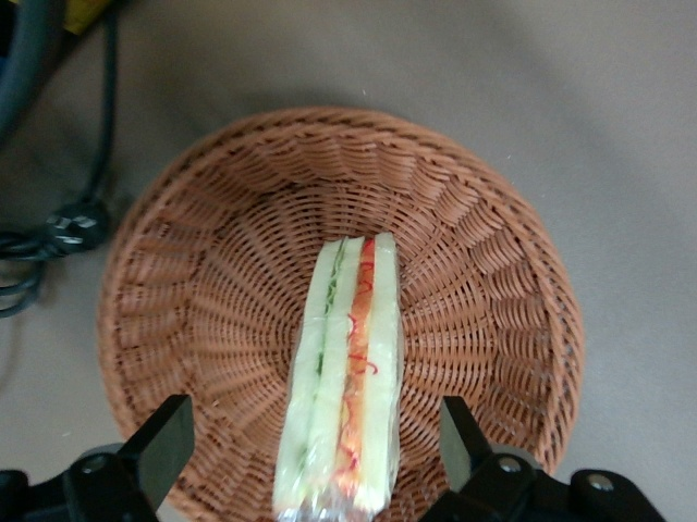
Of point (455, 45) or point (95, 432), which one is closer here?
point (455, 45)

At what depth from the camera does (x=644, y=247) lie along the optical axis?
0.870 ft

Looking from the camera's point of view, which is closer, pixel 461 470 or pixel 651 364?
pixel 461 470

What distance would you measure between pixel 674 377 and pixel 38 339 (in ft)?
1.54

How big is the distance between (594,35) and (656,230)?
125 mm

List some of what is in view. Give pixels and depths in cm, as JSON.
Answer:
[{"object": "basket", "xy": [218, 283], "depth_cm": 29.6}, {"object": "sandwich", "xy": [345, 375], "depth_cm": 20.3}]

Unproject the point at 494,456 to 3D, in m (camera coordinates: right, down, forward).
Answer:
(0.037, 0.049, 0.108)

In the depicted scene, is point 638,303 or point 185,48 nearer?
point 638,303

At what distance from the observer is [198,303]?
0.30 metres

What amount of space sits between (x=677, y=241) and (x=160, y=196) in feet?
1.05

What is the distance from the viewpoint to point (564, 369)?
22.9 cm

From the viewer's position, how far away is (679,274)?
26.4 cm

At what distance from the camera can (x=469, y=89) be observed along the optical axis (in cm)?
26.7

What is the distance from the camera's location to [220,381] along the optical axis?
0.31 meters

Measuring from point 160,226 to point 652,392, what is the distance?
336 millimetres

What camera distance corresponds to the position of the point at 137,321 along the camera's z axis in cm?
28.1

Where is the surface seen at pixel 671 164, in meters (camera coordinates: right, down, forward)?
(0.195, -0.062, 0.256)

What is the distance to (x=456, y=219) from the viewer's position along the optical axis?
0.842 ft
